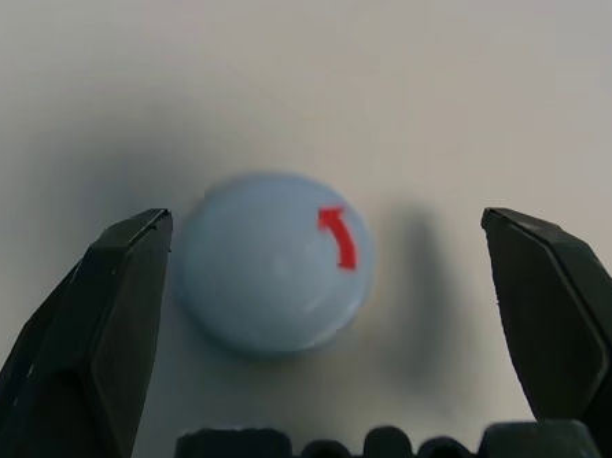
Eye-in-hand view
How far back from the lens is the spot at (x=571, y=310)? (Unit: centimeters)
Approx. 9 centimeters.
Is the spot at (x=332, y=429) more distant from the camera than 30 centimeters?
Nope.
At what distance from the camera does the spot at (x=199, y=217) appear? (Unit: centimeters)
Approx. 16 centimeters.
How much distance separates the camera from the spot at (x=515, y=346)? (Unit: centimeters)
Approx. 11 centimeters.
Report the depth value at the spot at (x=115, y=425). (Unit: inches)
Approx. 3 inches.
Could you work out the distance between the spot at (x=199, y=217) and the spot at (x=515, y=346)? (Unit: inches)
Approx. 4 inches.
